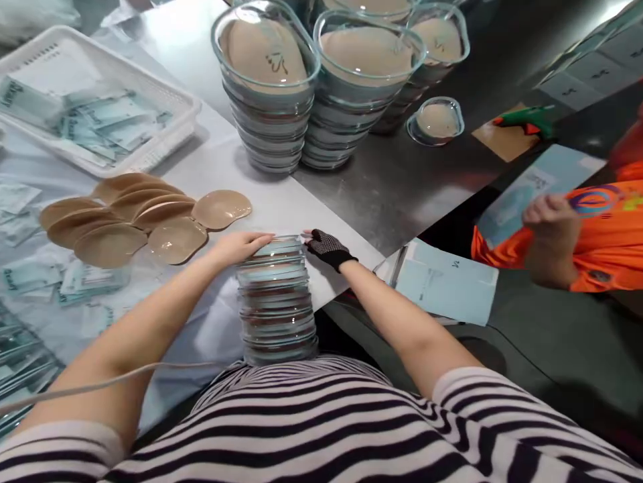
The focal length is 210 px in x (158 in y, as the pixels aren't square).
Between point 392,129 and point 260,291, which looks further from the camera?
point 392,129

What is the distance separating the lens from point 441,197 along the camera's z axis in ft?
2.401

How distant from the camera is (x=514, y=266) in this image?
84.2 centimetres

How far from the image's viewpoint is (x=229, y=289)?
1.686ft

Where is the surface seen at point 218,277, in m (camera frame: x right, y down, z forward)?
(-0.253, 0.118, 0.489)

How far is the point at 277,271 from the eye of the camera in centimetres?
46.1

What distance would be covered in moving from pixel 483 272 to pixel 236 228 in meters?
0.706

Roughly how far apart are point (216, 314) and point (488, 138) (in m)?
1.051

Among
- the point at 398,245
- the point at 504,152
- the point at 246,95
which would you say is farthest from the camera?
the point at 504,152

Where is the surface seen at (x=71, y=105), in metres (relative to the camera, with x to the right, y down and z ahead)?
(-0.586, -0.424, 0.413)

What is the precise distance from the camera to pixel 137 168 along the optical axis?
43.6 centimetres

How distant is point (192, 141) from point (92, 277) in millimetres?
518

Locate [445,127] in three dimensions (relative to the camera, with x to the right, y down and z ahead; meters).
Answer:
(0.341, -0.421, 0.631)

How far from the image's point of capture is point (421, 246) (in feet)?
2.049

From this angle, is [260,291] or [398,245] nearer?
[260,291]

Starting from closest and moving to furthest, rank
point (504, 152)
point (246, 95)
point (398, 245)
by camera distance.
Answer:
point (246, 95) → point (398, 245) → point (504, 152)

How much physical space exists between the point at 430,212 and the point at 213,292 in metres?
0.678

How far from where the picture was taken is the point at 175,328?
0.913 feet

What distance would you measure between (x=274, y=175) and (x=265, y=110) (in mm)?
256

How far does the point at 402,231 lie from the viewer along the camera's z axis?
0.634 meters

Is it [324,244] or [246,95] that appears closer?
[246,95]

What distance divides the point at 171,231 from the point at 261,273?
25.4cm

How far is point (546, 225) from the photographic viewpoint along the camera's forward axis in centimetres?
48.5
